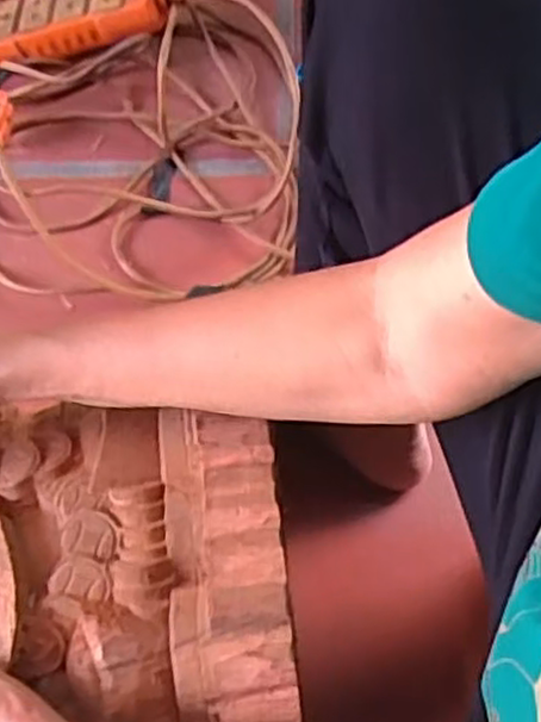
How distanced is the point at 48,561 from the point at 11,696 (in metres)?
0.088

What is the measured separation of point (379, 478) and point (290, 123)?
0.348 meters

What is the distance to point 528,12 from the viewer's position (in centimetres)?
37.0

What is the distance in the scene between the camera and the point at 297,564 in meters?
0.667

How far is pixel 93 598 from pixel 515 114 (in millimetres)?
329

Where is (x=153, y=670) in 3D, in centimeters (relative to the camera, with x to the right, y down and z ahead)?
(-6.4, 16.8, 45.8)

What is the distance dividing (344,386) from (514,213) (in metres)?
0.122

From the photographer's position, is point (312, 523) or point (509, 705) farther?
point (312, 523)

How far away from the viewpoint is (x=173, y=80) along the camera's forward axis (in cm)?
84.3

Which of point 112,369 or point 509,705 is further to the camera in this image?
point 112,369

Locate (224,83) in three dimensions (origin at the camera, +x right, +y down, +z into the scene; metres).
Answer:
(-0.045, -0.264, 0.838)

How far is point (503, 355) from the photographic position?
1.193 feet

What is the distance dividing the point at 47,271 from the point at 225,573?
15.39 inches

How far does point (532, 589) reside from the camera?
1.156ft

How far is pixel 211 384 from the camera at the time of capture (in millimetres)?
430

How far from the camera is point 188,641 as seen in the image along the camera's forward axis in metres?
0.452

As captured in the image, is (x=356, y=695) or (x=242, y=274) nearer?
(x=356, y=695)

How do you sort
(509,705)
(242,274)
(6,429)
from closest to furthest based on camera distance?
(509,705) < (6,429) < (242,274)

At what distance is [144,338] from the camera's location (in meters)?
0.434

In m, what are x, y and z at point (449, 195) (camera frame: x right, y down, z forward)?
(0.083, -0.076, 0.404)

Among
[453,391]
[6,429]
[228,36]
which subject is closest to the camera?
[453,391]

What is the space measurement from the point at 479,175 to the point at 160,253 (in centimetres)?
43.8

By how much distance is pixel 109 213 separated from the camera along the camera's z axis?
78.9cm
